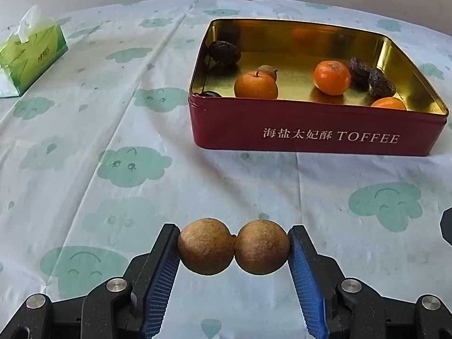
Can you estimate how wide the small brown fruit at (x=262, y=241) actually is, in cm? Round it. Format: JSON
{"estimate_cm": 2}
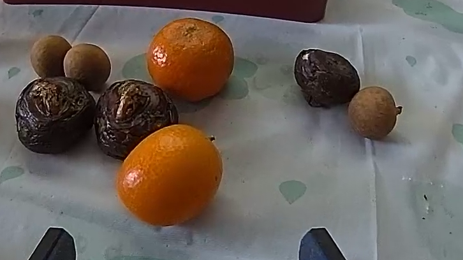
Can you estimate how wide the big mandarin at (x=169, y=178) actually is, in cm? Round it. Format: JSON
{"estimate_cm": 4}
